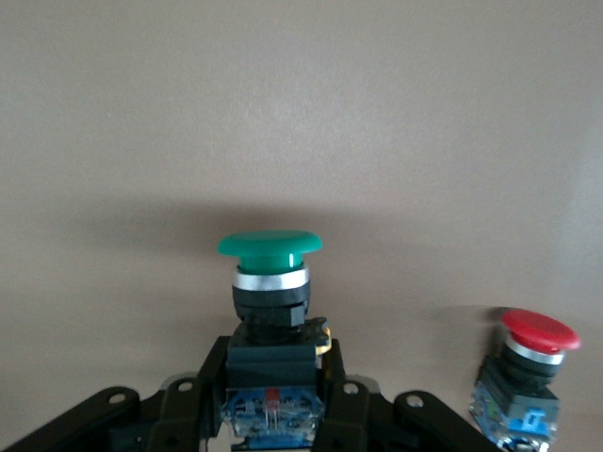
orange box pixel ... not in this picture
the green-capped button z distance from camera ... 12 centimetres
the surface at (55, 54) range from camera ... 20 centimetres
